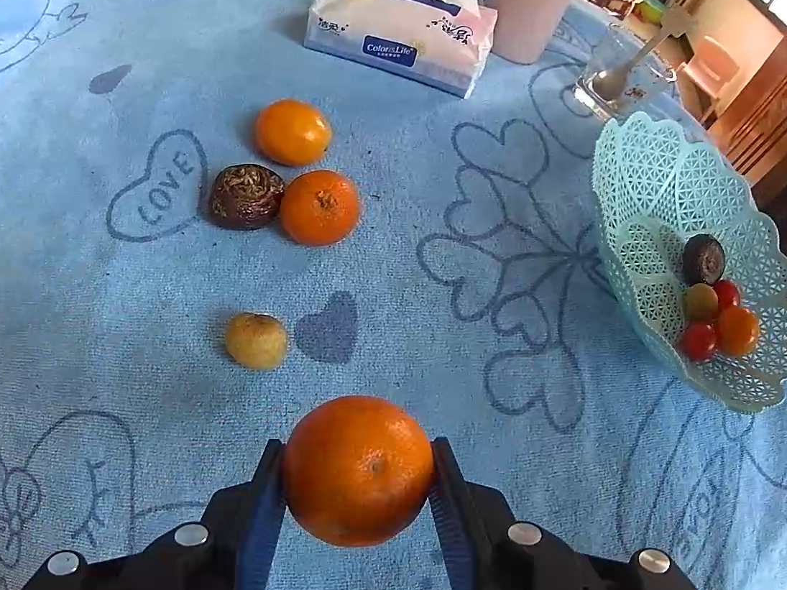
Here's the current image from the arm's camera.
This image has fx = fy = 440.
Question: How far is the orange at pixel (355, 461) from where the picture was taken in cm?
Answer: 9.7 cm

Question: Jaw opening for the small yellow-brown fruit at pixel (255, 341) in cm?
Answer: 2.8 cm

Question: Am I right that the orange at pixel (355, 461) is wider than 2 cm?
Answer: Yes

